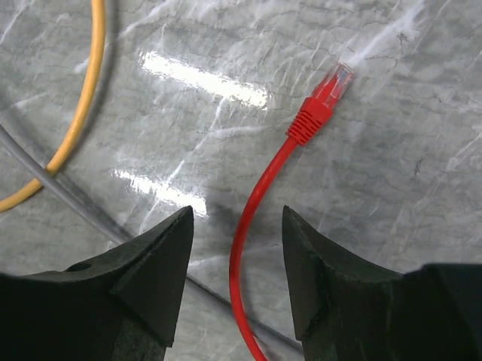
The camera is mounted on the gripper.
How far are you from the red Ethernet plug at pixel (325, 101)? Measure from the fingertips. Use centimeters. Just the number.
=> 7
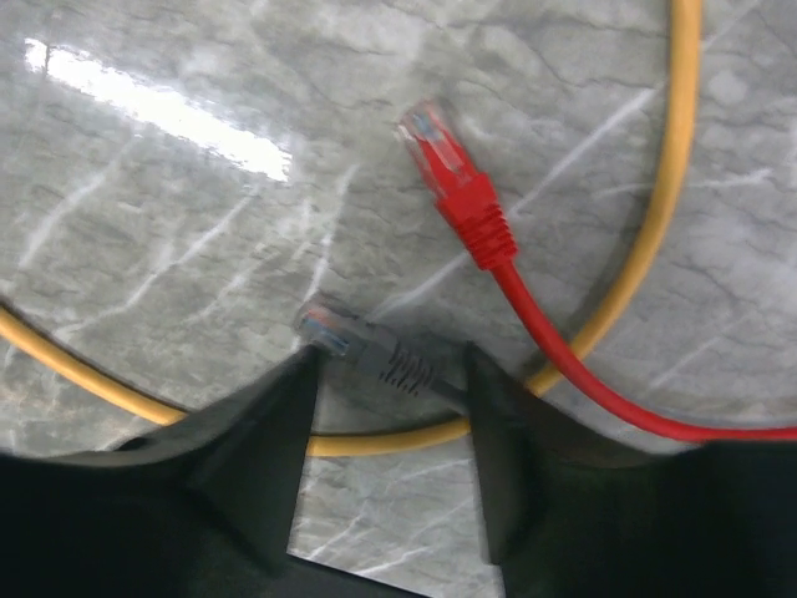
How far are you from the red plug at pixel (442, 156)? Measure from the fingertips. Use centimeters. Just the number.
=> 6
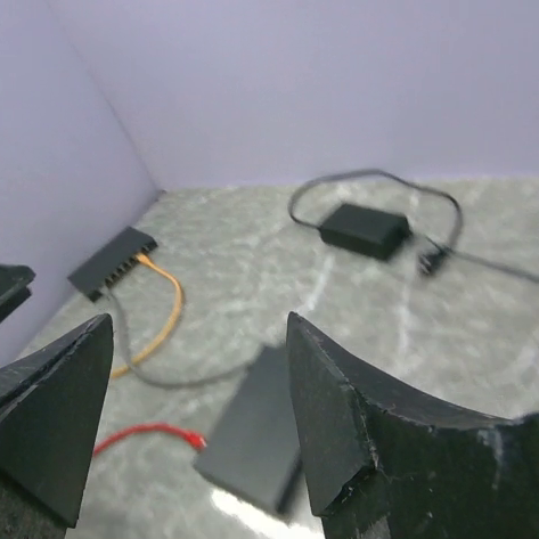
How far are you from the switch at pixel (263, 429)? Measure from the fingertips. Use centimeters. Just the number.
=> 33
